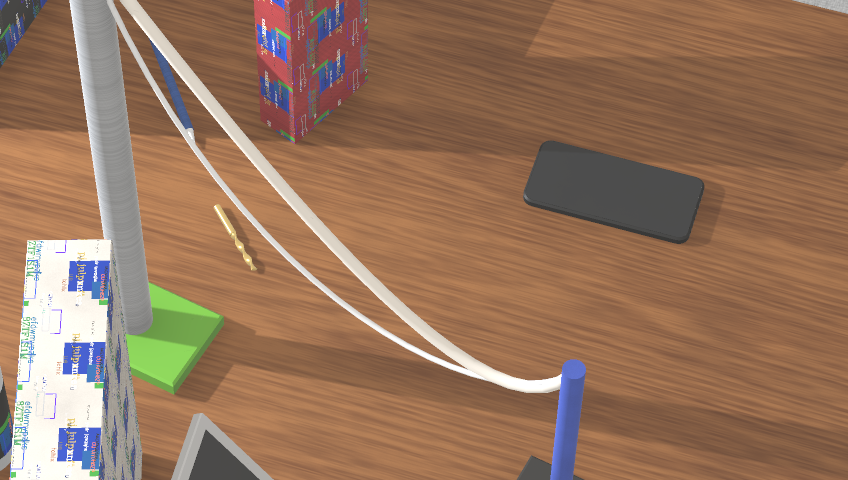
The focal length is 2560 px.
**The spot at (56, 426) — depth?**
~5.4 feet

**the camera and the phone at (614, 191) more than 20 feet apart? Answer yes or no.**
no

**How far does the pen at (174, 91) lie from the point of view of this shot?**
~7.1 feet

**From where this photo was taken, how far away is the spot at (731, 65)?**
~7.2 feet

